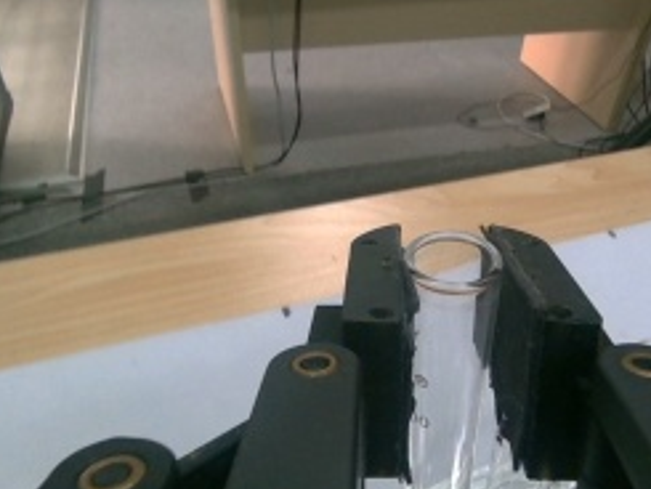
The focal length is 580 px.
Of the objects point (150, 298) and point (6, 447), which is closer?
point (6, 447)

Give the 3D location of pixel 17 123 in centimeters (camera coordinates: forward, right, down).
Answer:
(185.9, -92.4, -36.4)

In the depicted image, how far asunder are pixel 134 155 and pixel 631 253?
1.59m

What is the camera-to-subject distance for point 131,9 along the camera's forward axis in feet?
8.71

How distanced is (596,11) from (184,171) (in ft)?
4.03

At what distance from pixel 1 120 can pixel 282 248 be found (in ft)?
5.13

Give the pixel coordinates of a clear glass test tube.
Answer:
(442, 349)

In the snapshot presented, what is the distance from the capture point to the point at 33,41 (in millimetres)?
2363

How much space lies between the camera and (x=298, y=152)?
5.633 feet

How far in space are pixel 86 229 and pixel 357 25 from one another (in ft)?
2.71

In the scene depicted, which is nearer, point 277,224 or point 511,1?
point 277,224

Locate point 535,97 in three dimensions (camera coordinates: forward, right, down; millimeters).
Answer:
(1979, 740, -518)

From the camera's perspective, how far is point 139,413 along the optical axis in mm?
245

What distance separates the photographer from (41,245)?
1407mm

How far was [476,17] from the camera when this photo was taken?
4.933 ft

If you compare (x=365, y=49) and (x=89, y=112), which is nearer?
(x=89, y=112)

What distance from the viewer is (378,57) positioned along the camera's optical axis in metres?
2.24

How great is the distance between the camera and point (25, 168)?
65.40 inches
